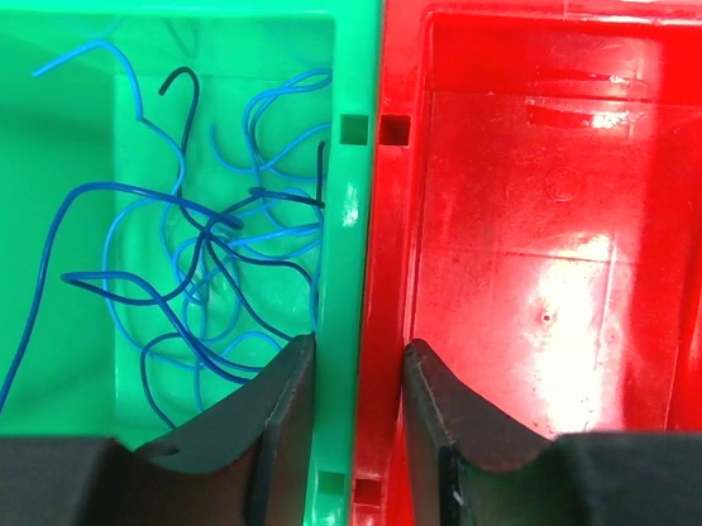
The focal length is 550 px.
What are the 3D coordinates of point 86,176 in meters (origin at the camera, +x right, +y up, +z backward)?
(-0.095, 0.031, -0.201)

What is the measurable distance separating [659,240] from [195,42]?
16.5cm

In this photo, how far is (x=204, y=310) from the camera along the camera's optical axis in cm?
21.9

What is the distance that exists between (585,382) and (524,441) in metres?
0.141

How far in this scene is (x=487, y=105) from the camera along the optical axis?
0.190m

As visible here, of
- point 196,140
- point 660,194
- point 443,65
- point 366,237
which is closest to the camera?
point 366,237

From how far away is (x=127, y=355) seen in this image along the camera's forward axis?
22.7 centimetres

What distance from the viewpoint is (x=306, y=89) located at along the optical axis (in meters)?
0.198

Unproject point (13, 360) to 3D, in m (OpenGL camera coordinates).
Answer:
(-0.104, -0.030, -0.169)

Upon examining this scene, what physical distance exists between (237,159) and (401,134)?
10.2 centimetres

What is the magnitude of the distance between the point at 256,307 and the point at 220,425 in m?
0.133

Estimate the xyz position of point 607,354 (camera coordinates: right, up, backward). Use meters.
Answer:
(0.095, -0.034, -0.198)

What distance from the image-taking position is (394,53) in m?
0.122

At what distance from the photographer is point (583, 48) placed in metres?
0.133

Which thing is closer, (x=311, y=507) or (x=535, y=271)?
(x=311, y=507)

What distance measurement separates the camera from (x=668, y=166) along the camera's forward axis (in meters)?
0.186

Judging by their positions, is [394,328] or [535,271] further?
[535,271]

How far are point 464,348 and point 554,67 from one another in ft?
0.338

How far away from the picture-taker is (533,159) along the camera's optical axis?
7.62 inches

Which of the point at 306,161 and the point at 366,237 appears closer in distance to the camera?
the point at 366,237

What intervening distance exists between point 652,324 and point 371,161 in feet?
0.437

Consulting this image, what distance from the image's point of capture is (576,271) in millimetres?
196

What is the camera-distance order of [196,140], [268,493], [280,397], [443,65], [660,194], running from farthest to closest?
[196,140]
[660,194]
[443,65]
[280,397]
[268,493]
